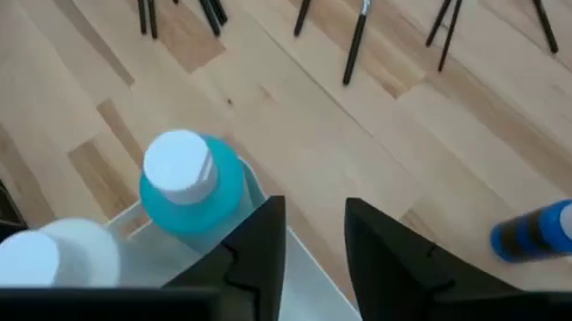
Query: A sideways reach starts at the whitish bottle @ <39, 257> and ends at the blue bottle @ <192, 188>. Which image direction is that, left or right?
Result: right
Query: If a cursor that belongs on the whitish bottle @ <39, 257> sat on the blue bottle @ <192, 188> instead, which way would it be off, left or right?
Result: right
Query: If you slide a sheet of paper down over the printed photo from its top edge, which of the blue bottle @ <192, 188> or the whitish bottle @ <39, 257> gets hidden first?
Result: the blue bottle
Query: Suppose the wrist-camera picture is spun 180 degrees. Of the blue bottle @ <192, 188> or the whitish bottle @ <39, 257>, which ends up closer to the image's top?
Result: the whitish bottle
